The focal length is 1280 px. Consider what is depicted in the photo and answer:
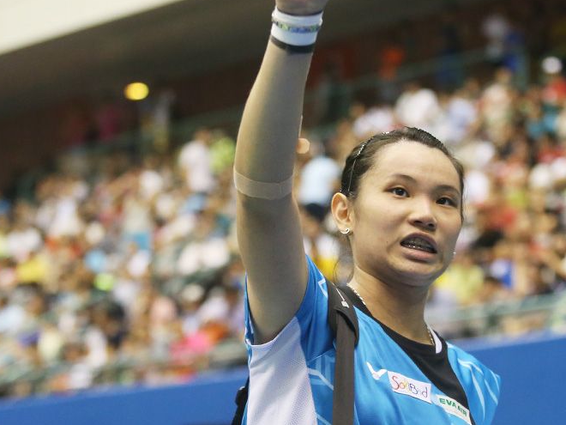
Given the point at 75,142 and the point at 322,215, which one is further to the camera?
the point at 75,142

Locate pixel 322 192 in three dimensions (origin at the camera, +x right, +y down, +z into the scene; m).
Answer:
(0.34, -0.17, 11.22)

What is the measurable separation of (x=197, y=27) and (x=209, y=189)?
429 centimetres

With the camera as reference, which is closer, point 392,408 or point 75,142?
point 392,408

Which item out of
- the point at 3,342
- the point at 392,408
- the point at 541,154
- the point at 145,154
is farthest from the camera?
the point at 145,154

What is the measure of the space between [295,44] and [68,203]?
13.2 metres

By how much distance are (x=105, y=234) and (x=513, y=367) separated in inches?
299

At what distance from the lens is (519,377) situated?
7.11 metres

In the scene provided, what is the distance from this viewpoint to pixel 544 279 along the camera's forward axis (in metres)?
8.36

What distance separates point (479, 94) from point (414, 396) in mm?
9299

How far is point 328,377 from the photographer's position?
8.31ft

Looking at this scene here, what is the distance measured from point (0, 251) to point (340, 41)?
5.20 meters

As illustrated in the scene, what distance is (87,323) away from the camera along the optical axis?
12000mm

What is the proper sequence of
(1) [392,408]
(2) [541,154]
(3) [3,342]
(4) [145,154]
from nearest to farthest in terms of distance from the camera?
(1) [392,408]
(2) [541,154]
(3) [3,342]
(4) [145,154]

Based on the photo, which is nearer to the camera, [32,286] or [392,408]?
[392,408]

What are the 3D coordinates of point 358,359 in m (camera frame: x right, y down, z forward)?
(0.15, 0.29, 2.56)

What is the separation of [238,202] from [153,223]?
439 inches

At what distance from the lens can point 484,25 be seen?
14.5 meters

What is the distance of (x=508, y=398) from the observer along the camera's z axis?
707cm

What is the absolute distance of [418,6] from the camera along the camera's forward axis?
621 inches

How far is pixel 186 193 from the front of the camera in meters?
13.5

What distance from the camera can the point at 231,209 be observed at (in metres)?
12.3

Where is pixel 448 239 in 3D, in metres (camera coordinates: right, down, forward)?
(0.36, 0.06, 2.72)
